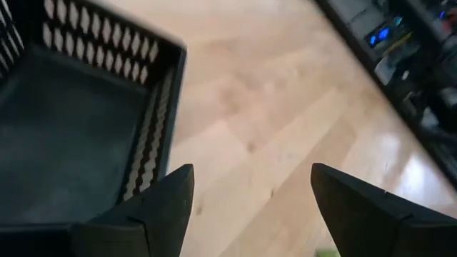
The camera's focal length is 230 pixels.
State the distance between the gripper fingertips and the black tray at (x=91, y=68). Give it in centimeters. 15.9 cm.
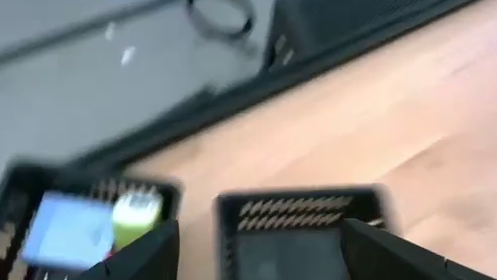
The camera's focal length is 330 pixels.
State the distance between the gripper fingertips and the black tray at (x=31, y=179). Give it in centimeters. 17.0 cm.
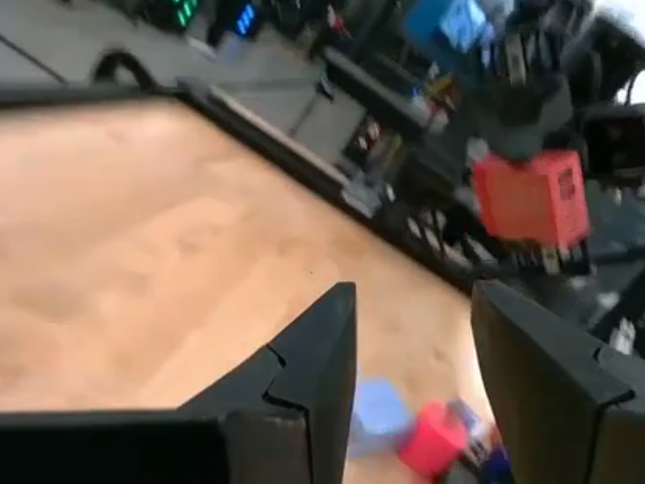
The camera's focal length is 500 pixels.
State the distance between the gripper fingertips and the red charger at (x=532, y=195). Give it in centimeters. 19.6 cm.
